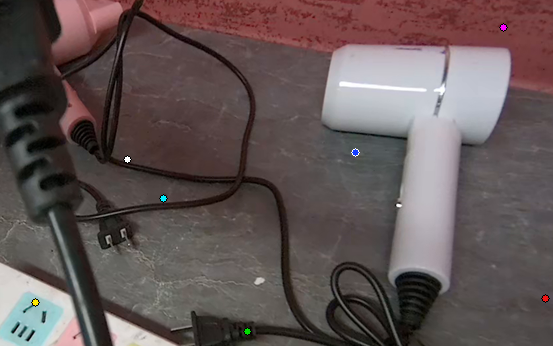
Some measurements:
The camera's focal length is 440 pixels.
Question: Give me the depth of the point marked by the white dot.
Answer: 15.9 inches from the camera.

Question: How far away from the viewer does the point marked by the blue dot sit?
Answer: Close to 16.7 inches.

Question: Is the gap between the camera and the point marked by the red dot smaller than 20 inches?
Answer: yes

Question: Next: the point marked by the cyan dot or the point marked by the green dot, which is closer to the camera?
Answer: It's the point marked by the green dot.

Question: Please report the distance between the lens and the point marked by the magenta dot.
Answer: Depth: 19.4 inches.

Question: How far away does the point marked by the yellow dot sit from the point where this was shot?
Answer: About 10.1 inches.

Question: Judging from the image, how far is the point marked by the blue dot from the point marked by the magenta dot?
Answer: 6.8 inches

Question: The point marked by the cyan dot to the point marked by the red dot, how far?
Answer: Looks like 10.3 inches.

